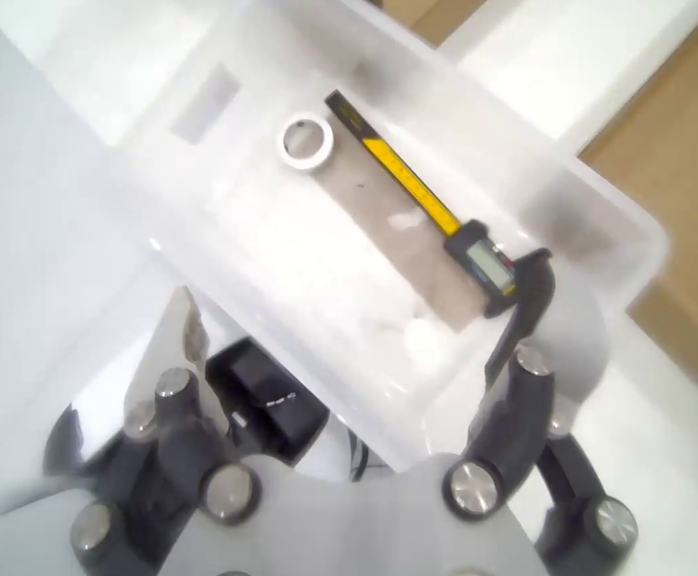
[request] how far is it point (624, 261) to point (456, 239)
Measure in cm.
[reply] 10.9 centimetres
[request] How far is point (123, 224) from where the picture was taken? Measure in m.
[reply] 0.312 metres
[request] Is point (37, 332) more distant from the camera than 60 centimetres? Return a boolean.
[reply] False
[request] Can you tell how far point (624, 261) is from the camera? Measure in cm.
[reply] 17.7 centimetres
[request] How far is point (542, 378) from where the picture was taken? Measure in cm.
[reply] 7.6 centimetres
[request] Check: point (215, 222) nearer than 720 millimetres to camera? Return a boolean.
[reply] True
